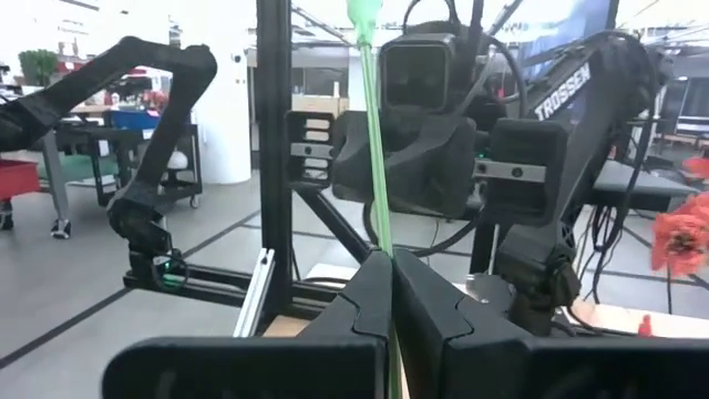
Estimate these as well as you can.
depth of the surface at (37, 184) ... 258 centimetres.
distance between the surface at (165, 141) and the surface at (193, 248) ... 233 centimetres.
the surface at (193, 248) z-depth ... 267 centimetres.
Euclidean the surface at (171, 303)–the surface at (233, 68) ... 252 centimetres.
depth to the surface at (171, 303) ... 198 centimetres.
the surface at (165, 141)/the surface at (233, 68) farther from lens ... The surface at (233, 68).
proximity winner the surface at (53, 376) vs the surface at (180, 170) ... The surface at (53, 376).
